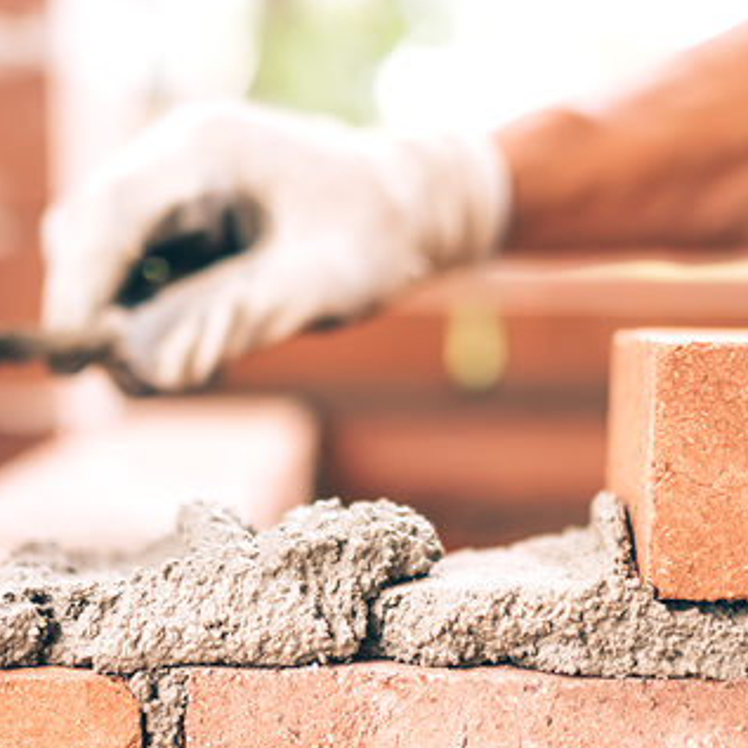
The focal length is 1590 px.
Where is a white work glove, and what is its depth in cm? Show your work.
Location: (286, 218)
Endpoints: (46, 279), (508, 180)
Size in pixels = sqrt((508 - 46)**2 + (279 - 180)**2) = 472 px
Physical size ~ 17.8 cm
Depth = focal length * physical size / size in pixels = 1590 * 17.8 / 472 = 60.0 cm
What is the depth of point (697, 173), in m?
0.707
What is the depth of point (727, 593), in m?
0.413
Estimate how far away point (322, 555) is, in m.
0.420
